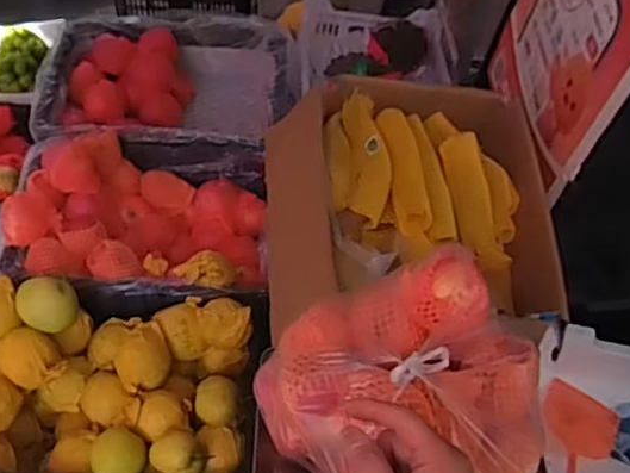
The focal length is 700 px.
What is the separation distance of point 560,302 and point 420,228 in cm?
21.6

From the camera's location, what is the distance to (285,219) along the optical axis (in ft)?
3.393

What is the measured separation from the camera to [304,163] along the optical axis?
1.065 metres

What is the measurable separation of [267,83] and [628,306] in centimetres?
99.5

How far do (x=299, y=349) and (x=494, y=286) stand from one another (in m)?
0.494

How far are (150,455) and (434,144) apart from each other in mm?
648

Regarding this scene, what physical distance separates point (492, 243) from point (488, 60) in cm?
51.2

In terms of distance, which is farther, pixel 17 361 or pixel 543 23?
pixel 543 23

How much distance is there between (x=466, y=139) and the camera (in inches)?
44.99

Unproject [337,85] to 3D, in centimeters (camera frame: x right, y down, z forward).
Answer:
(3.0, -23.6, 116.2)

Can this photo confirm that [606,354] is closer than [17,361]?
No

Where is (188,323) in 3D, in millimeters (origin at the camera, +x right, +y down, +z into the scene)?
(-205, 140, 1096)

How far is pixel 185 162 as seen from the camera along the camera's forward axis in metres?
1.353

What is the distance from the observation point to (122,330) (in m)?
1.127

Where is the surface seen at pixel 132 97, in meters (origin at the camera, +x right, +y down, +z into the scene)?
(-0.379, -0.281, 1.450)

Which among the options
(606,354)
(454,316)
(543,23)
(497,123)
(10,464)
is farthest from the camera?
(606,354)

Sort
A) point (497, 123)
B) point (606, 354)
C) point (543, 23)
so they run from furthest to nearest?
point (606, 354) > point (543, 23) > point (497, 123)

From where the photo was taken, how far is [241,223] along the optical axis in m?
1.380

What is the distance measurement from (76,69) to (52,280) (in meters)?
0.603

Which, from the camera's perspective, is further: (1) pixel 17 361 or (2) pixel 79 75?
(2) pixel 79 75

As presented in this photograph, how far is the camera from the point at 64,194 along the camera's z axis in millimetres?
1226

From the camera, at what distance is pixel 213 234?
1389 millimetres

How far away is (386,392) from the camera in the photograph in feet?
2.033
